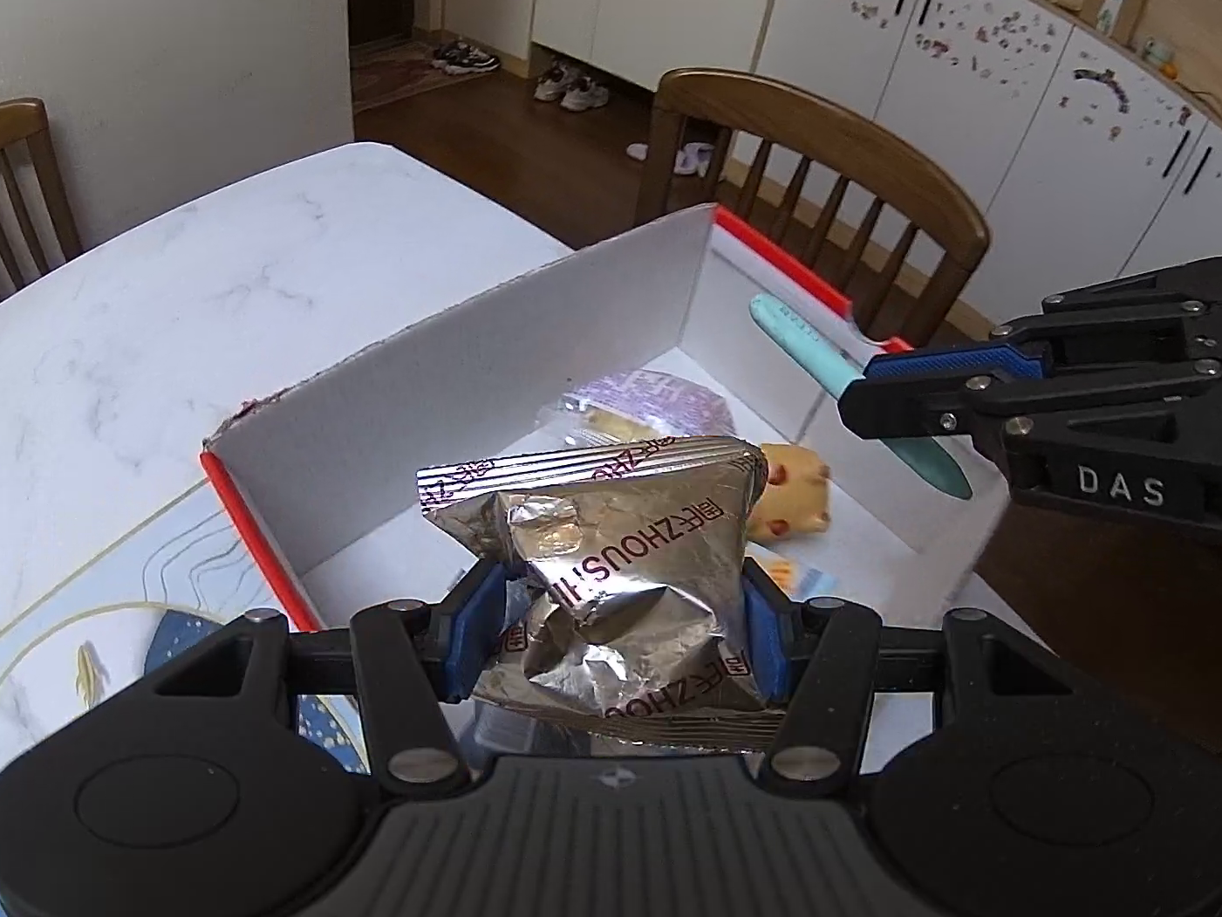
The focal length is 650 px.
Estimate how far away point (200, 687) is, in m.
0.072
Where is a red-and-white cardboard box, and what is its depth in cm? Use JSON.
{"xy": [466, 359], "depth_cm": 28.0}
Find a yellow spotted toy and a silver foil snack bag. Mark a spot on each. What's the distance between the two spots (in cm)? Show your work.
Yellow spotted toy: at (797, 508), depth ≈ 30.3 cm
Silver foil snack bag: at (614, 560), depth ≈ 12.9 cm
Gap across the image ≈ 8.9 cm
Depth gap = 30.3 − 12.9 = 17.4 cm
Total distance = √(gap across the image² + depth gap²) = √(8.9² + 17.4²) = 19.5 cm
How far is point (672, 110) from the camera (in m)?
0.758
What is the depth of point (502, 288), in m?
0.268
